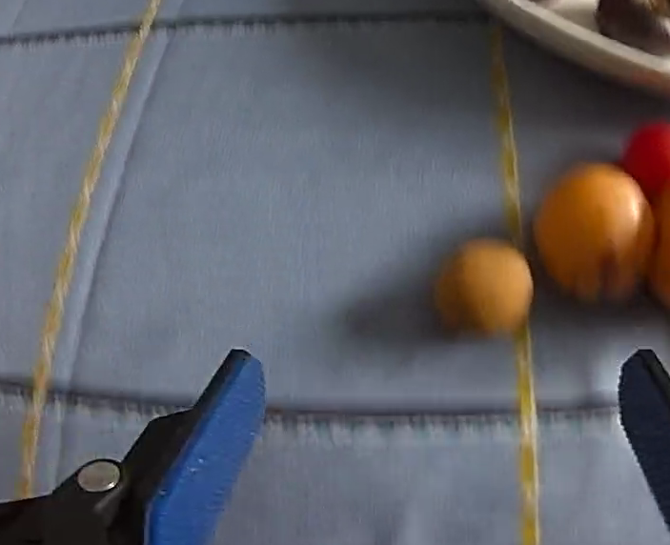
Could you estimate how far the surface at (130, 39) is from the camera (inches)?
9.5in
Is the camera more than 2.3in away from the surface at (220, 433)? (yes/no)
yes
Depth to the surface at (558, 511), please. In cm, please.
15.1cm
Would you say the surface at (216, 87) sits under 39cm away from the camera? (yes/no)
yes
